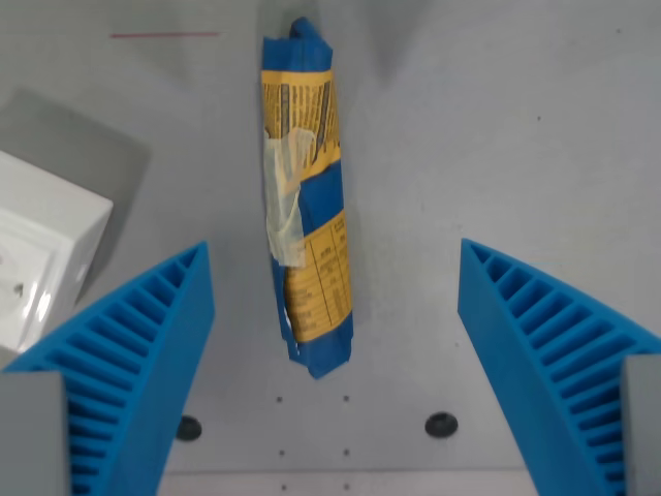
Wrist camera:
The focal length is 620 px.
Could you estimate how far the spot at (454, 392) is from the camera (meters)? The spot at (454, 392) has a depth from the camera of 0.337 meters.
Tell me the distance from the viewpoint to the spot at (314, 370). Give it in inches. Along the camera's viewing axis, the spot at (314, 370) is 11.4 inches out.
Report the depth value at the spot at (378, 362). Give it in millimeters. Measured from the camera, the spot at (378, 362) is 329 millimeters away.
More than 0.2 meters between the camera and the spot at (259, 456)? Yep
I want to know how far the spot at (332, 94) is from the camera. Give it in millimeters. Seen from the camera, the spot at (332, 94) lies at a depth of 248 millimeters.
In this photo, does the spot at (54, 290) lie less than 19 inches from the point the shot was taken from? Yep
